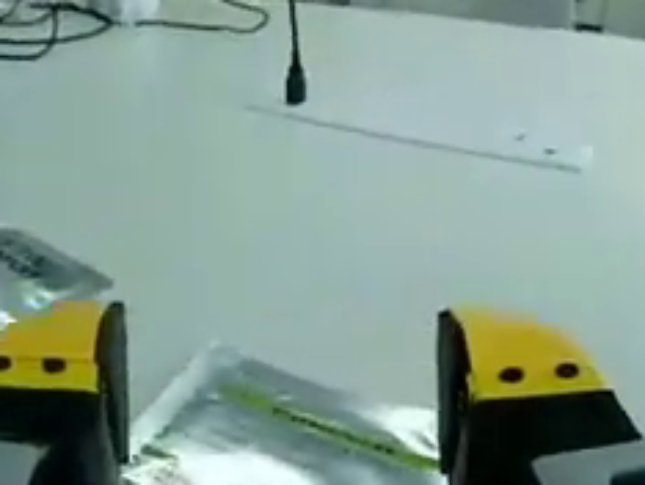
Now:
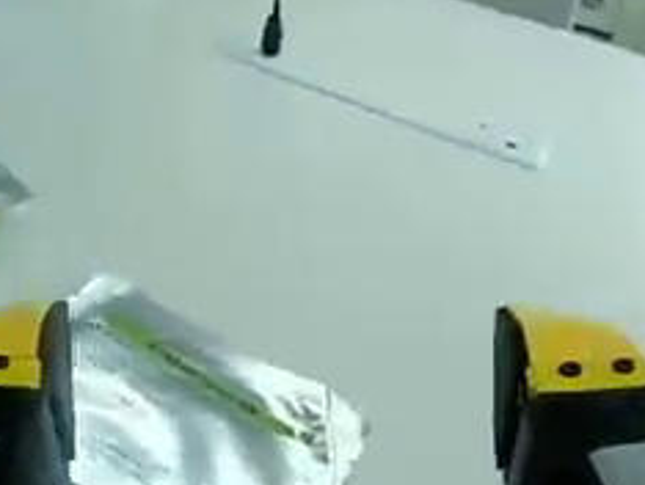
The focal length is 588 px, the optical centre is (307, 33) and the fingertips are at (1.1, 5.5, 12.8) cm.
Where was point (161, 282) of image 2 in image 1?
[269, 345]
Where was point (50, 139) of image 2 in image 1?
[101, 219]
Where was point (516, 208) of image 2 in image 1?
[566, 211]
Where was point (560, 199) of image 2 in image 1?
[606, 196]
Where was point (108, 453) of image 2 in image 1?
out of view
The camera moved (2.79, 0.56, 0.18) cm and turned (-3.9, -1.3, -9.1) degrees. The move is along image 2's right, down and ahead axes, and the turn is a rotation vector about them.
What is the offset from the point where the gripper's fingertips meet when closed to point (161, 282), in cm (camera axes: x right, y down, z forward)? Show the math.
Match in image 1: (269, 345)
Lens distortion: significant, but it mostly cancels in the depth
Without the rotation = (269, 345) rotated by (3.9, 1.3, 9.1) degrees = (239, 287)
Parallax in x = 239 - 161 = 78 px
Pixels from centre = 239 - 307 = -68 px
Depth = (focal length · move right - pixels from centre · move ahead) / parallax = (588 · 2.79 - (-68) · 0.18) / 78 = (1640.52 - (-12.24)) / 78 = 1652.76 / 78 = 21.2 cm
Right of the camera ≈ -5.8 cm
Down from the camera ≈ 9.8 cm
Offset = (right, down, depth) - fingertips = (-5.8, 9.8, 21.2) - (1.1, 5.5, 12.8) = (-6.9, 4.3, 8.4) cm
Between the fingers? no
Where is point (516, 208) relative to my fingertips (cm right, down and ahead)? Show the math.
Match in image 1: (566, 211)
Lens distortion: too large to triangulate
Depth by eye ≈ 32.8 cm
Right of the camera ≈ 12.6 cm
Down from the camera ≈ 10.5 cm
Offset = (right, down, depth) - fingertips = (12.6, 10.5, 32.8) - (1.1, 5.5, 12.8) = (11.5, 5.0, 20.0) cm
Between the fingers? no
